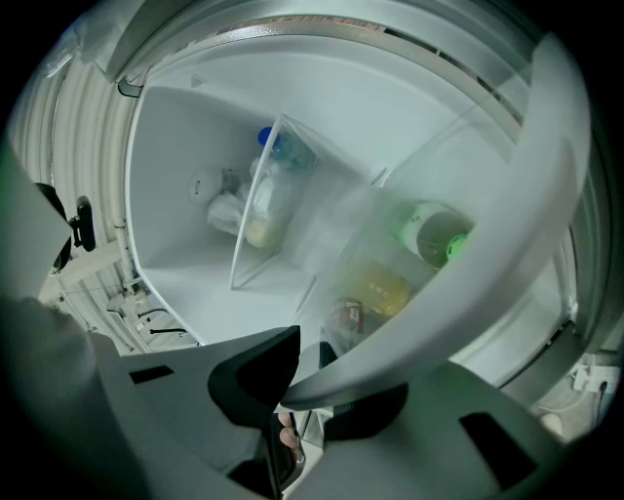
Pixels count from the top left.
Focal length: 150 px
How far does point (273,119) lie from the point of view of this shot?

8.3 in.

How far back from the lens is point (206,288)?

13.0 in.

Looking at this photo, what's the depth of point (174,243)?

13.1 in.

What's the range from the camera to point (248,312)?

13.4 in.

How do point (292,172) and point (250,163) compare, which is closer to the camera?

Point (292,172).

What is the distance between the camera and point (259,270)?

19.1 in.

